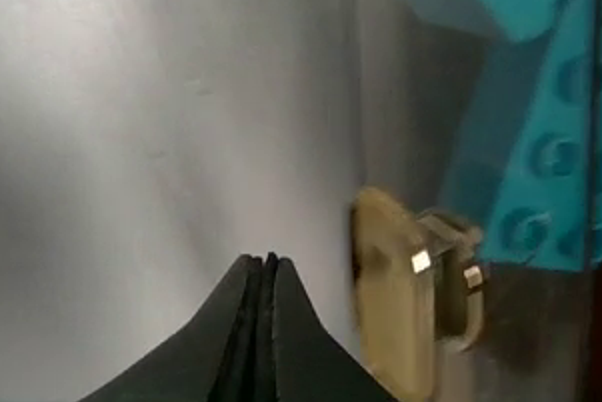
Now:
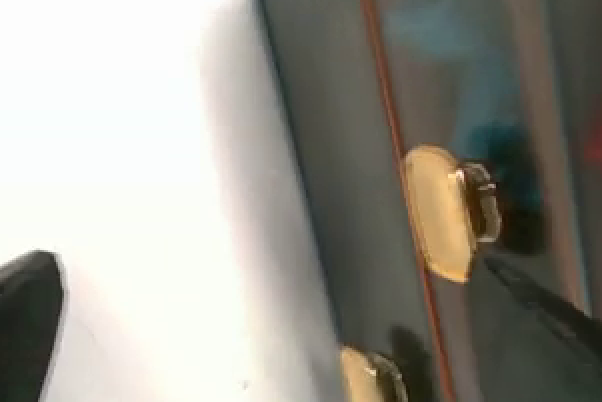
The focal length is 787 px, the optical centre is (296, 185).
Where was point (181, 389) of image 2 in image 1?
hidden
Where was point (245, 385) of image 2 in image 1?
hidden
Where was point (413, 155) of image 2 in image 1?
moved
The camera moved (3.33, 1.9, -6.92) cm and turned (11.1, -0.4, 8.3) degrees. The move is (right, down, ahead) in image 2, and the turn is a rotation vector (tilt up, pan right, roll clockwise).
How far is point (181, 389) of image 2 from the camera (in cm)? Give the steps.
Match in image 1: hidden, so can't triangulate
Estimated depth ≈ 31.7 cm
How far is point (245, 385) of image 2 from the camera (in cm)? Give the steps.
Match in image 1: hidden, so can't triangulate
Estimated depth ≈ 32.9 cm
